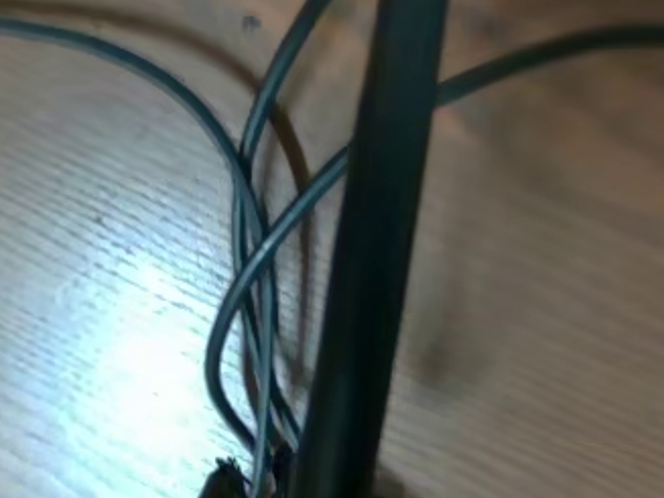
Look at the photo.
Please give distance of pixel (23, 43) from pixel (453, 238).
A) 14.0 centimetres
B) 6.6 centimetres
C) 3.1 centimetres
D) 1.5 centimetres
A
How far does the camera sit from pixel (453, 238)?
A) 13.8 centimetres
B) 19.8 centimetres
B
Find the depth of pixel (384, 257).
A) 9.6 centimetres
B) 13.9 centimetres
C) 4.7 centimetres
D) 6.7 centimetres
D
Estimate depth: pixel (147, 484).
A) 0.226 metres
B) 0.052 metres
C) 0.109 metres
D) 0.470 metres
A
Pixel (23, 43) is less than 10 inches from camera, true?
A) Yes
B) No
A
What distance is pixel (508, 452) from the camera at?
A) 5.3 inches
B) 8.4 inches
B
